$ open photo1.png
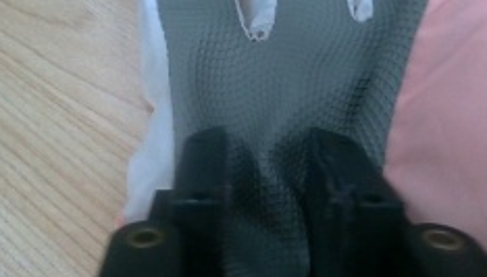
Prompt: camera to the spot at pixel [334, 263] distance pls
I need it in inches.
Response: 3.1 inches

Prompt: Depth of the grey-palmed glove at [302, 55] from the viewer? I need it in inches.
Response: 4.7 inches

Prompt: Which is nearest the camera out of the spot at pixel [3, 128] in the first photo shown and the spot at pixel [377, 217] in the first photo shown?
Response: the spot at pixel [377, 217] in the first photo shown

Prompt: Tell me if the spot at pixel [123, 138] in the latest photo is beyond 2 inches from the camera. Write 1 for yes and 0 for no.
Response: 1

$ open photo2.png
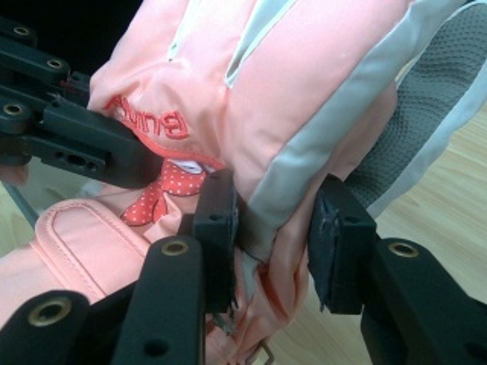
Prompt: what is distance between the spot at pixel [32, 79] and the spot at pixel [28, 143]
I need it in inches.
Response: 1.7 inches

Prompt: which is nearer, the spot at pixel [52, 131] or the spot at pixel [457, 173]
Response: the spot at pixel [52, 131]

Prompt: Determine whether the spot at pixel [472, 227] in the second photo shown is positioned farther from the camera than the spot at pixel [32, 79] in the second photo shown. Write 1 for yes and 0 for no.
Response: 1

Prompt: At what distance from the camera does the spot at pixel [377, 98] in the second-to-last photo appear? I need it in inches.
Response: 4.5 inches

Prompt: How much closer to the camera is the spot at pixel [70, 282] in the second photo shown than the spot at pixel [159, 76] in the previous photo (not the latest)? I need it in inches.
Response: 1.1 inches

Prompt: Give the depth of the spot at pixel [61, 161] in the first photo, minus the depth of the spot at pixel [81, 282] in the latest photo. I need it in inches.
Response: 1.7 inches

